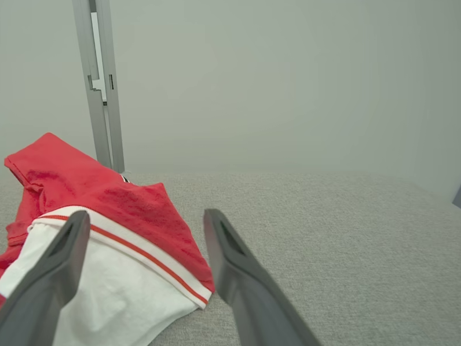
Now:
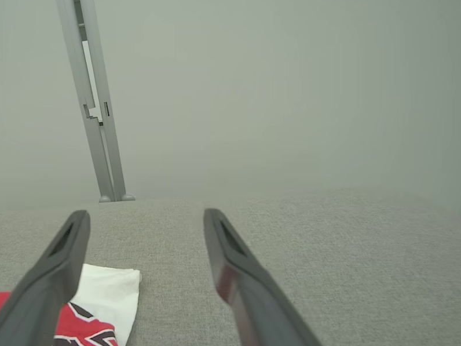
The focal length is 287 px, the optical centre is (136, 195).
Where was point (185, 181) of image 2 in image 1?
[184, 161]
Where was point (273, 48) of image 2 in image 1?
[282, 31]
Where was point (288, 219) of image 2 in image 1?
[292, 194]
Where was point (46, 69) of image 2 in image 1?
[51, 35]
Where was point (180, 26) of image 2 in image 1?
[192, 1]
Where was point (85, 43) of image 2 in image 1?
[94, 15]
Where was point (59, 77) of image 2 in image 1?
[64, 45]
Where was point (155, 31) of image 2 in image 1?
[166, 4]
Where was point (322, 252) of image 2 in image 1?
[326, 224]
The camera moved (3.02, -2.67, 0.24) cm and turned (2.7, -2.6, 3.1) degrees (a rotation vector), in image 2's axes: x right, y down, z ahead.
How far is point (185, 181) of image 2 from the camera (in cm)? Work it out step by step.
Same point in image 1: (184, 161)
Lens distortion: small
Without the rotation = (184, 161) rotated by (-2.7, 2.6, -3.1) degrees = (196, 172)
Disparity in x = 196 - 185 = 11 px
Pixels from centre = 196 - 136 = 60 px
Depth = (focal length * move right - pixels from centre * move ahead) / disparity = (287 * 3.02 - 60 * 0.24) / 11 = (866.74 - 14.4) / 11 = 852.34 / 11 = 77.5 cm
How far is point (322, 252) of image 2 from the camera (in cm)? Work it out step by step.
Same point in image 1: (326, 224)
Lens distortion: small
Without the rotation = (326, 224) rotated by (-2.7, 2.6, -3.1) degrees = (348, 228)
Disparity in x = 348 - 322 = 26 px
Pixels from centre = 348 - 136 = 212 px
Depth = (focal length * move right - pixels from centre * move ahead) / disparity = (287 * 3.02 - 212 * 0.24) / 26 = (866.74 - 50.88) / 26 = 815.86 / 26 = 31.4 cm
